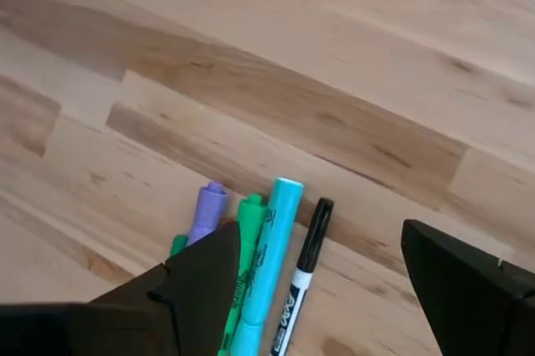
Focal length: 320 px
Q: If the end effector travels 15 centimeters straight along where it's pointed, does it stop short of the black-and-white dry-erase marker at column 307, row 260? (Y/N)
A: N.
